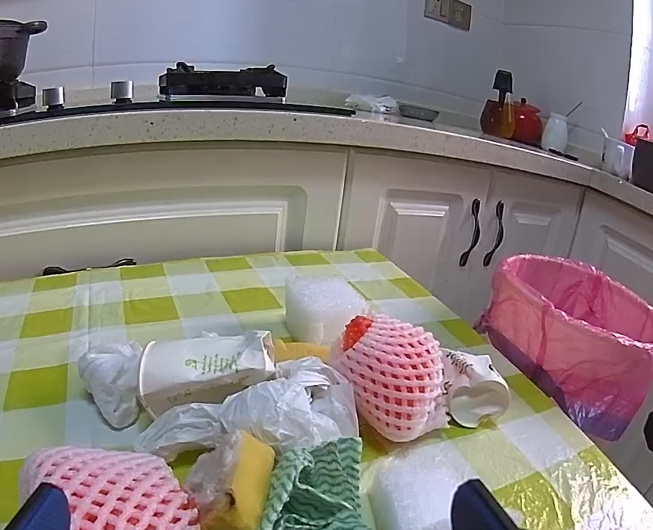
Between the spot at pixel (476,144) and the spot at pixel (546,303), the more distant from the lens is the spot at pixel (476,144).
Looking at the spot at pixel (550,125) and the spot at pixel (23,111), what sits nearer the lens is the spot at pixel (23,111).
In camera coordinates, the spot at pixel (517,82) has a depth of 131.0 centimeters.
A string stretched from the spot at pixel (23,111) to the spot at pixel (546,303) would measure 77.7 centimeters.
